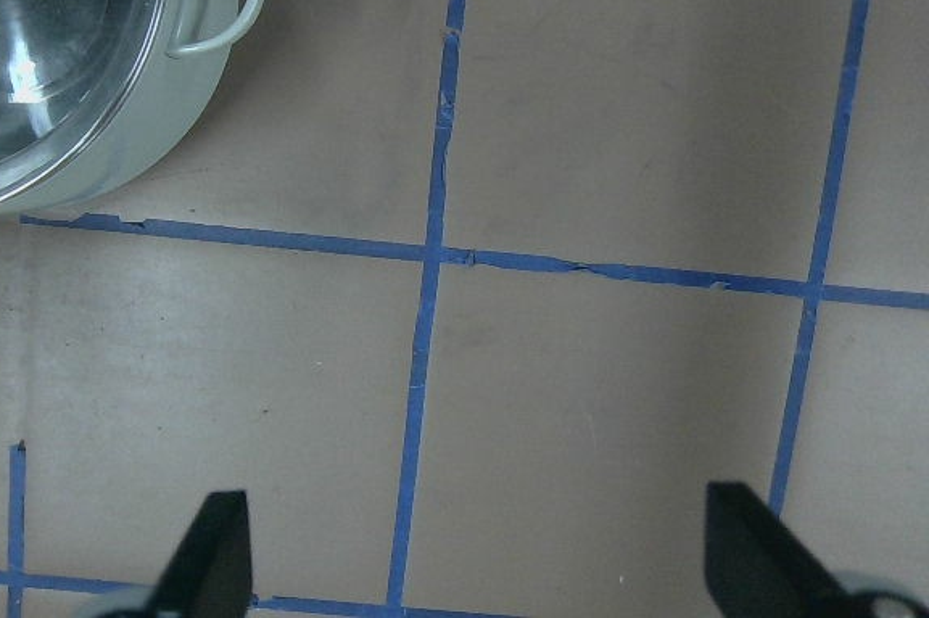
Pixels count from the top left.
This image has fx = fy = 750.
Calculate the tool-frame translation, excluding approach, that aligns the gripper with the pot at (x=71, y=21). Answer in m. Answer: Left: 0.193m, up: 0.141m
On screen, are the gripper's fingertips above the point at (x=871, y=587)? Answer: Yes
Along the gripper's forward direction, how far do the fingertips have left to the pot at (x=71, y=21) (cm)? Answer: 24.6cm
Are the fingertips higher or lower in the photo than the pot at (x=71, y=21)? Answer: Lower
